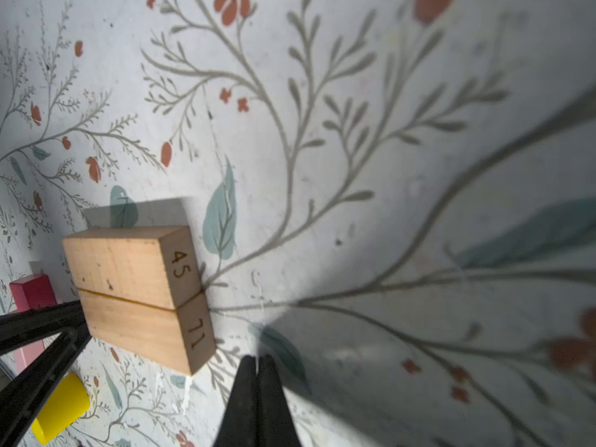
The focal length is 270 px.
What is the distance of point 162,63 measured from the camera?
0.08m

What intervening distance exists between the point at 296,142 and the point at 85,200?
120 millimetres

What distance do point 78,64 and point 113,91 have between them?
26mm

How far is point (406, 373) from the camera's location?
0.250ft

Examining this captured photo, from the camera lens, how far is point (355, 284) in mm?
76

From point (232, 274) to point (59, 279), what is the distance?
0.504 ft

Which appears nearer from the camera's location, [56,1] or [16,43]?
[56,1]

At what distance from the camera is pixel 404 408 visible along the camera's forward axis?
7.9 cm

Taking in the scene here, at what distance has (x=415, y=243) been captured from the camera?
0.219ft

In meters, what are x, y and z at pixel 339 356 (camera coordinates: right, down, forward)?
(0.011, 0.036, 0.084)

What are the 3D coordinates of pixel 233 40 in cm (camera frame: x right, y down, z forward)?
(-1.8, -4.7, 7.1)

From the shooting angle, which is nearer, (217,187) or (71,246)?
(217,187)

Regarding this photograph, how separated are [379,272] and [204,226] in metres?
0.06

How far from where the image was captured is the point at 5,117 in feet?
0.47

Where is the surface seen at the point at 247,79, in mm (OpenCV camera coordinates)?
(-14, -37, 73)

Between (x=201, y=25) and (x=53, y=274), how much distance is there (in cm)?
18.8

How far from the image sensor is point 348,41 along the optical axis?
61 millimetres

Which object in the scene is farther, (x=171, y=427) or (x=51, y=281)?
(x=51, y=281)

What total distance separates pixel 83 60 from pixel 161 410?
16.5 cm

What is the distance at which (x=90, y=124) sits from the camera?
108 mm

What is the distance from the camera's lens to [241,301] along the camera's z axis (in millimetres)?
96

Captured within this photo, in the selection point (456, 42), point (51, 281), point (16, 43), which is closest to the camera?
point (456, 42)

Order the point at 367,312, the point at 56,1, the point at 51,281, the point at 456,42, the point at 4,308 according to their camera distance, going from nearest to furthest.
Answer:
the point at 456,42
the point at 367,312
the point at 56,1
the point at 51,281
the point at 4,308
